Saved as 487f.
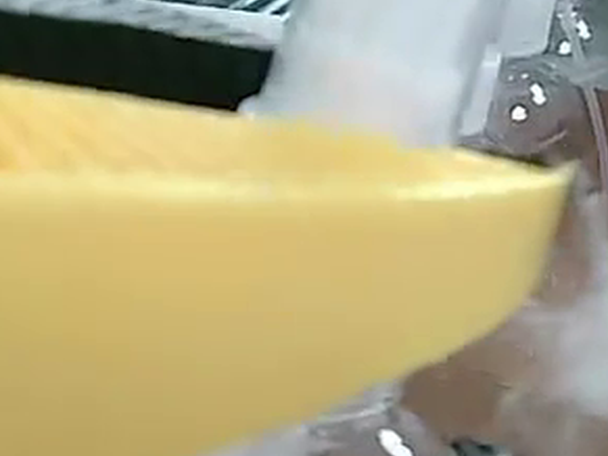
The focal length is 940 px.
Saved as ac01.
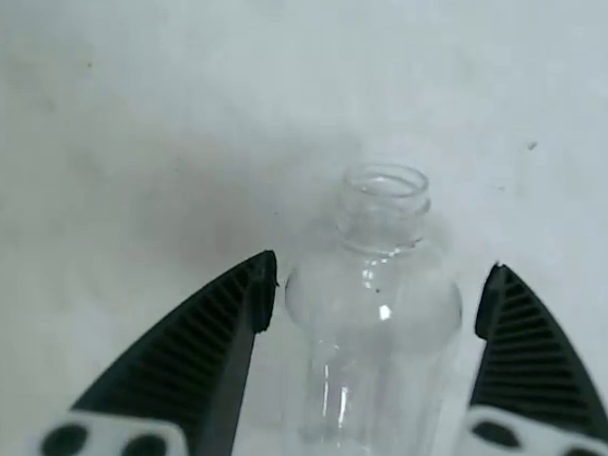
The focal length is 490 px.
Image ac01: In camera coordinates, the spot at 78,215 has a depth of fourteen centimetres.
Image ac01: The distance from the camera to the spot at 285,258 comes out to fourteen centimetres.
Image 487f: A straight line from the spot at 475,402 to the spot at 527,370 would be four centimetres long.
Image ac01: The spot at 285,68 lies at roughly twelve centimetres from the camera.
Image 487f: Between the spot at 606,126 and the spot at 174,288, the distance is thirty-one centimetres.
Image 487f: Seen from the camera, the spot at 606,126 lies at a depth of thirty-four centimetres.
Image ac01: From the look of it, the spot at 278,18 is eleven centimetres from the camera.
